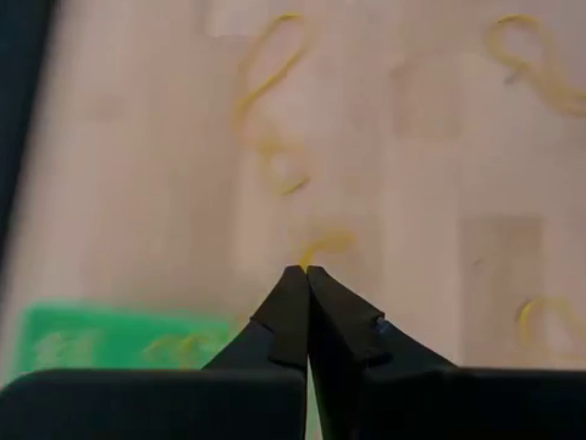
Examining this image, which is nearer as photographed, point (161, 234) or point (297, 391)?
point (297, 391)

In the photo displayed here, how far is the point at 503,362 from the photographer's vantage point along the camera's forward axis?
22.6 cm

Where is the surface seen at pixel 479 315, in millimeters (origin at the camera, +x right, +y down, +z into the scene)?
(106, 55, 231)

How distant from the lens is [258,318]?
2.91 inches

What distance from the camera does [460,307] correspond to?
23.3 centimetres

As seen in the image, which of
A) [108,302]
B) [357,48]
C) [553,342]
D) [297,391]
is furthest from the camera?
[357,48]

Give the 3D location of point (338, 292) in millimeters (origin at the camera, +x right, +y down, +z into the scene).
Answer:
(10, 16, 88)

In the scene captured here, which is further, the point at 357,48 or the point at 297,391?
the point at 357,48

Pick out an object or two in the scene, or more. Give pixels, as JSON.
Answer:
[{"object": "yellow rubber band", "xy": [303, 259]}]

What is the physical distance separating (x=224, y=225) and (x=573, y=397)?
228 millimetres

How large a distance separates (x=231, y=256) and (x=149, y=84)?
0.138 m

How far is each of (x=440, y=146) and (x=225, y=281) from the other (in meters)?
0.159

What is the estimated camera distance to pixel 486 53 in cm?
26.3

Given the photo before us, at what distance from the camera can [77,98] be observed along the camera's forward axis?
0.278 meters

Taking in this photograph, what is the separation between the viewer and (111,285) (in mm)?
249

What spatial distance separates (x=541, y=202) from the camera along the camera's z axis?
24.2cm

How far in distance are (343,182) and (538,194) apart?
115 mm

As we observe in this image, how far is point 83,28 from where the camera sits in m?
0.290
